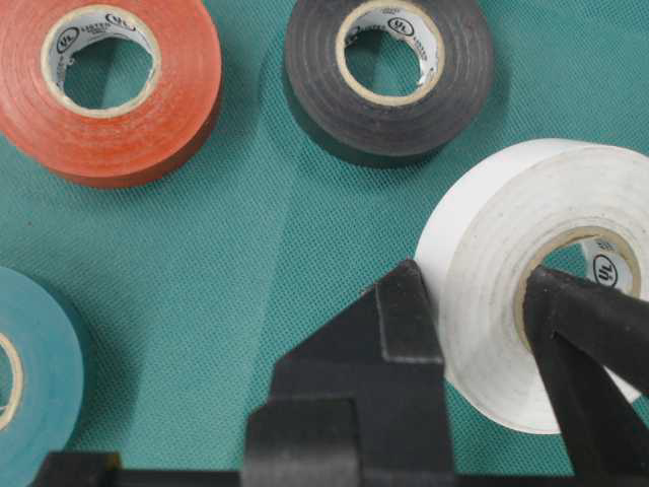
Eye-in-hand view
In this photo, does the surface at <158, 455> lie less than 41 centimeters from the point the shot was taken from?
Yes
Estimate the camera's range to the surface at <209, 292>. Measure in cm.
21.9 centimeters
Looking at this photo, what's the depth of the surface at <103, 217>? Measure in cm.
21.7 centimeters
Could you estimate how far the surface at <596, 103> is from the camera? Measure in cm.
24.5 centimeters
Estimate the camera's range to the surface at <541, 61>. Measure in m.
0.244 meters
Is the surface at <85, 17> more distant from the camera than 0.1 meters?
Yes
